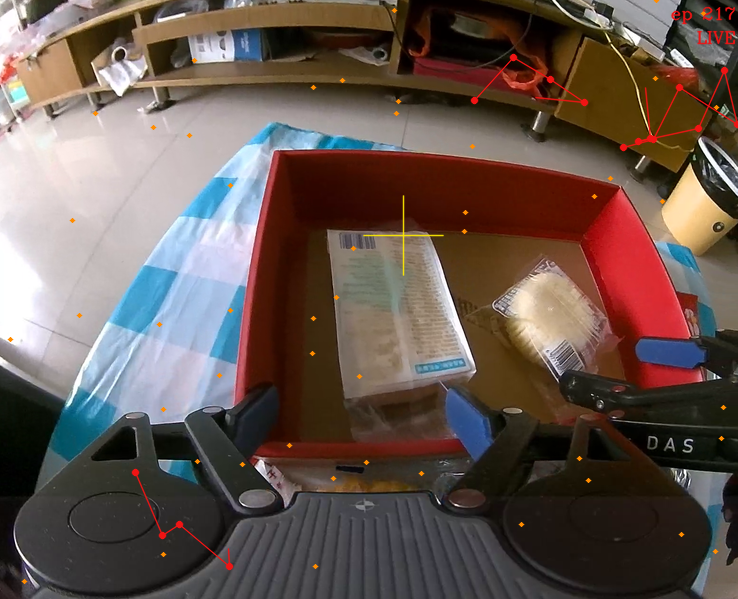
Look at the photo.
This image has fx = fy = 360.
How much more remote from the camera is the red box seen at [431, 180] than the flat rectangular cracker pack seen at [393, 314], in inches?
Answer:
1.8
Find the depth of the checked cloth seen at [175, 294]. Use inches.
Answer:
9.4
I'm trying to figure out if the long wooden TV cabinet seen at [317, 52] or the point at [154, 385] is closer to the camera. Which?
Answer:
point at [154, 385]
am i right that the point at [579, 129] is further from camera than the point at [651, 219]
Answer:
Yes.
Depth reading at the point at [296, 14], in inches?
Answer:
23.1
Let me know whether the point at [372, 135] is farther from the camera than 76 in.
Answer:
No.
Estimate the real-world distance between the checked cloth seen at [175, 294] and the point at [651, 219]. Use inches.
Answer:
43.7
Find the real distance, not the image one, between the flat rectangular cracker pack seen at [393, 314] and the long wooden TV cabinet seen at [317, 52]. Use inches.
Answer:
36.6
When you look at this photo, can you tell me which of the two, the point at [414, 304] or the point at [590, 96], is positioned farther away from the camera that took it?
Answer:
point at [590, 96]
